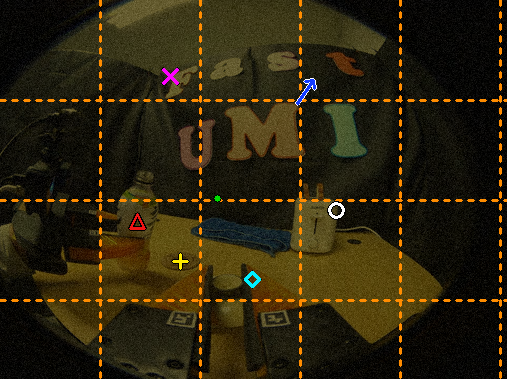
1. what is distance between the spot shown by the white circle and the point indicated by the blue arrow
approximately 32.2 in
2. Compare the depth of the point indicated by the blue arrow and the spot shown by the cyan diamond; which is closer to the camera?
the spot shown by the cyan diamond
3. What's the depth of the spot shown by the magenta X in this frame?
approximately 42.7 in
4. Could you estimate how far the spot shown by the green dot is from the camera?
approximately 34.8 in
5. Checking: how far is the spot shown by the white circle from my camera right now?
approximately 17.1 in
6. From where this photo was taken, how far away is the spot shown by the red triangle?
approximately 7.6 in
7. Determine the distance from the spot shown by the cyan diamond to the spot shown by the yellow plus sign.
approximately 12.4 in
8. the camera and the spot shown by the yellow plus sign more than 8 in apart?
yes
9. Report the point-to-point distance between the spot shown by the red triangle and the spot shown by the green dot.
approximately 27.2 in
